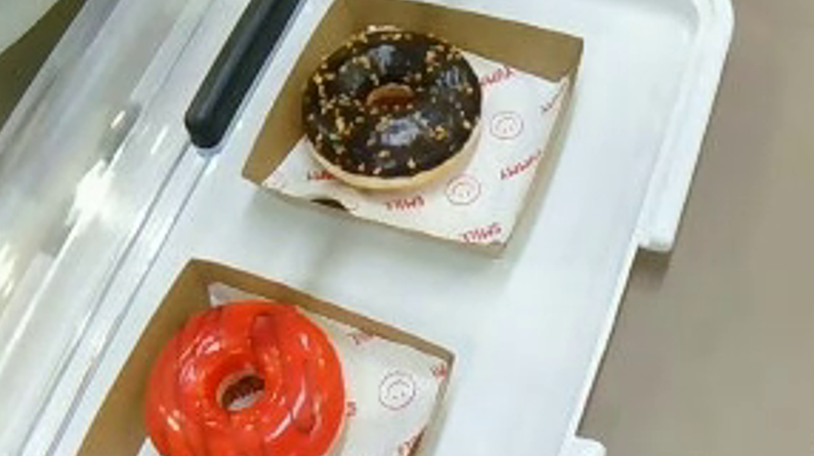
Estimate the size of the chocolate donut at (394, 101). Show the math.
True size ≈ 9.1 cm
Edge pixels: (303, 108), (479, 108)
Apparent size = 479 − 303 = 176 px
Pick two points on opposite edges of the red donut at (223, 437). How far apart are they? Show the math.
True size ≈ 9.0 cm
Edge pixels: (146, 399), (342, 399)
Apparent size = 342 − 146 = 196 px
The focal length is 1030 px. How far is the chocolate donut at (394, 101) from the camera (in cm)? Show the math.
Depth = focal length × true size ÷ apparent size = 1030 × 9.1 ÷ 176 = 53.3 cm
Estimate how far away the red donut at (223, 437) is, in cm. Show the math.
Depth = focal length × true size ÷ apparent size = 1030 × 9.0 ÷ 196 = 47.3 cm
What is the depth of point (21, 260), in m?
0.316
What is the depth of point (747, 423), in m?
0.451
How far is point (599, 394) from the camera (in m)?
0.466
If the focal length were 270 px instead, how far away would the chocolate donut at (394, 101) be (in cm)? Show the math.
Depth = focal length × true size ÷ apparent size = 270 × 9.1 ÷ 176 = 14.0 cm
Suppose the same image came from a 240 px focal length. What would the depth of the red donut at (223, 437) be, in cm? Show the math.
Depth = focal length × true size ÷ apparent size = 240 × 9.0 ÷ 196 = 11.0 cm
